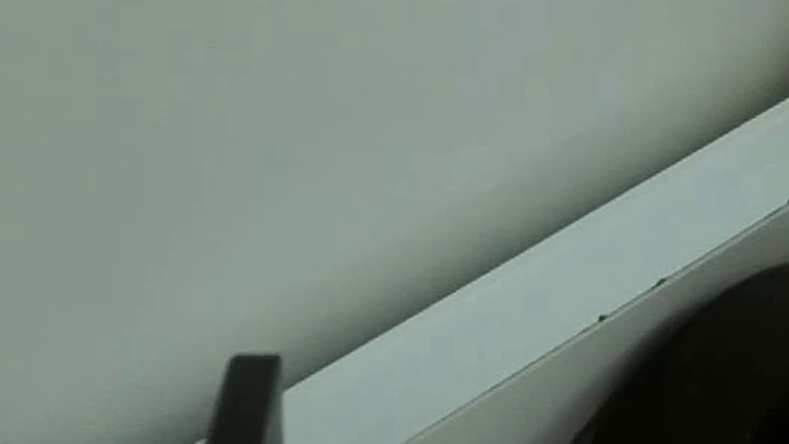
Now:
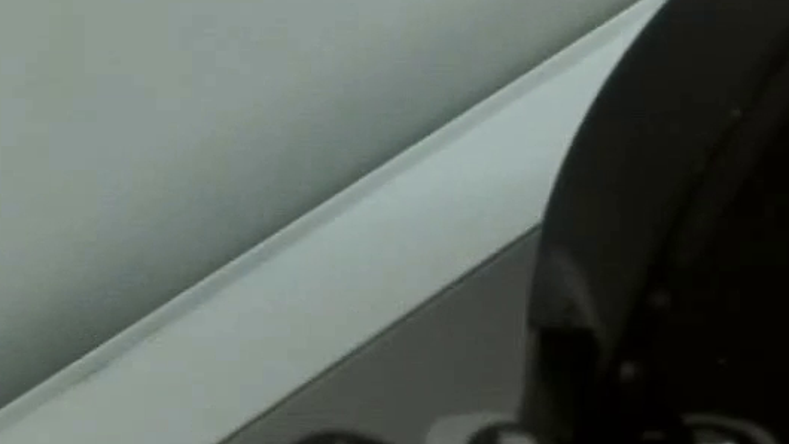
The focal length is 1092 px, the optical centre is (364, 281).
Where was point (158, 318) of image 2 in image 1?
hidden
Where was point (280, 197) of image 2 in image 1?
[356, 327]
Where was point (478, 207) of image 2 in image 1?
[509, 335]
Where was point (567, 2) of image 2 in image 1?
[580, 185]
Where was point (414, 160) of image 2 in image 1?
[461, 300]
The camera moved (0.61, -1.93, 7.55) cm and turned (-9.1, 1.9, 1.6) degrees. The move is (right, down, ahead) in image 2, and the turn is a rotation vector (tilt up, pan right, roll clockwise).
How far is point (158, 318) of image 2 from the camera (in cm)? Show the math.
In image 1: hidden, so can't triangulate
Depth ~ 23.3 cm
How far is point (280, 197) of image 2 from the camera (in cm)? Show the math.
In image 1: (356, 327)
Lens distortion: small
Corrected for the turn = (356, 327) rotated by (9.1, -1.9, -1.6) degrees = (318, 154)
Disparity in y = 154 - 197 = -43 px
Pixels from centre = 154 - 281 = -127 px
Depth = (focal length * move down - pixels from centre * move ahead) / disparity = (1092 * (-1.93) - (-127) * 7.55) / (-43) = (-2107.56 - (-958.85)) / (-43) = -1148.71 / (-43) = 26.7 cm
